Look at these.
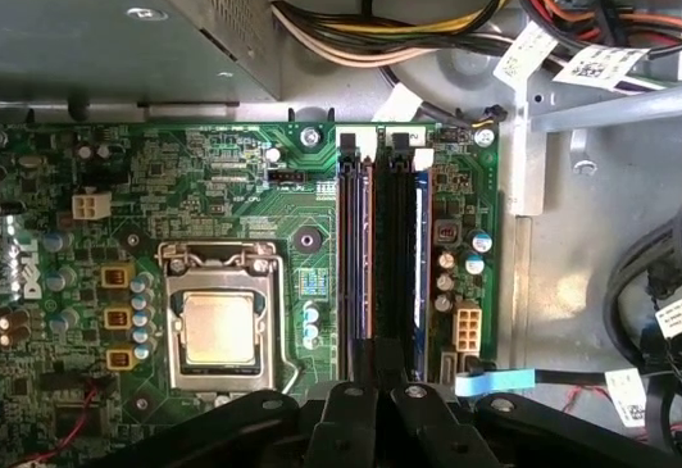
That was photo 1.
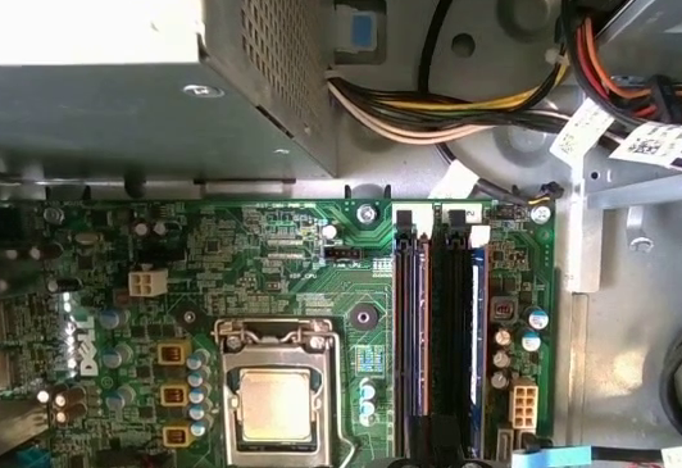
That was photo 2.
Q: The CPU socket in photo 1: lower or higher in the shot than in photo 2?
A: higher
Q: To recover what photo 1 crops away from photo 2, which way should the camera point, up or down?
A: up
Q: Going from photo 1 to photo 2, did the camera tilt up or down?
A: up
